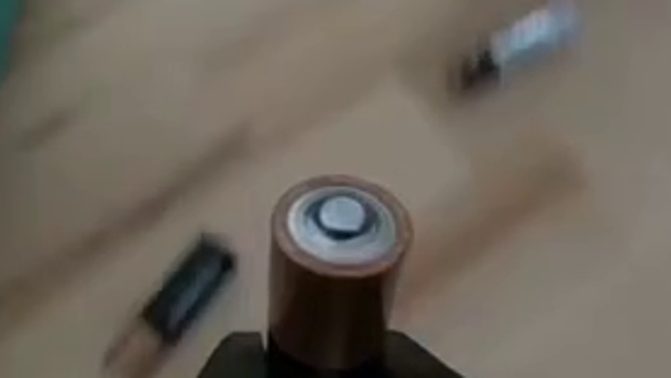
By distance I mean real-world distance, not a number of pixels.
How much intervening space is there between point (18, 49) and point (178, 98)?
0.180ft

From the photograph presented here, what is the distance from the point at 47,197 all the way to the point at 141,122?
0.038 metres

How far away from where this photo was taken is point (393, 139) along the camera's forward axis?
0.823 ft

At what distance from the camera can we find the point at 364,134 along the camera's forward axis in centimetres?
25.0

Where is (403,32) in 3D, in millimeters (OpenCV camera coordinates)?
(21, -50, 260)

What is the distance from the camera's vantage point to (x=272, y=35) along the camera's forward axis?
0.840 feet

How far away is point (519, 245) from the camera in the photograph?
246mm

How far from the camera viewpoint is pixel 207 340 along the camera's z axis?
0.229 meters

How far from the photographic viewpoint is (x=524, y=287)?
0.797ft

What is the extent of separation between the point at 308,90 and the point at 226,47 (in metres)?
0.030

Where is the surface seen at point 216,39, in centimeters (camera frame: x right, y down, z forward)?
(-3.9, -4.8, 25.4)

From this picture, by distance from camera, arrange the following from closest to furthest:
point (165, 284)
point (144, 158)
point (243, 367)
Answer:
1. point (243, 367)
2. point (165, 284)
3. point (144, 158)

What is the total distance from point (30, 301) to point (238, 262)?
6.4cm

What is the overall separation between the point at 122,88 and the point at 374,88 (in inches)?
3.16

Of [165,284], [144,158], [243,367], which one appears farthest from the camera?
[144,158]

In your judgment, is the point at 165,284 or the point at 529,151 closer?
the point at 165,284

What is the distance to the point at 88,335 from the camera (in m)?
0.226

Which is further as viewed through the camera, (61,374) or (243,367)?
(61,374)

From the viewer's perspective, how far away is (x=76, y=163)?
23.9cm

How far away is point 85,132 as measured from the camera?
0.792 ft

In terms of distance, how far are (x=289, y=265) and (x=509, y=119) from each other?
18.8 cm

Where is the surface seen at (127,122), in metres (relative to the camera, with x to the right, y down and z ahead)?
(-0.066, -0.021, 0.244)
